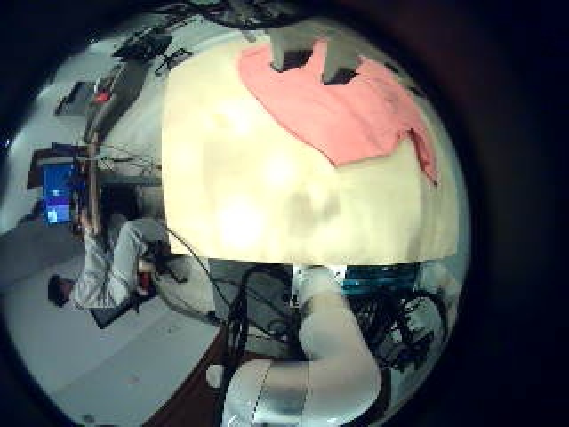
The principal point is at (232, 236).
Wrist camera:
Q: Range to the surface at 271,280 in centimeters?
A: 48.2 cm.
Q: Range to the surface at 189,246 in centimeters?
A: 37.9 cm.
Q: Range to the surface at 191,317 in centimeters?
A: 155.8 cm.
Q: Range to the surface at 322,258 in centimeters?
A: 24.8 cm.
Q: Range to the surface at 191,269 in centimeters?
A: 144.4 cm.
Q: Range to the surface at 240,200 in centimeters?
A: 28.9 cm.
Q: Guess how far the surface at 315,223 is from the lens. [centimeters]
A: 24.0 cm.
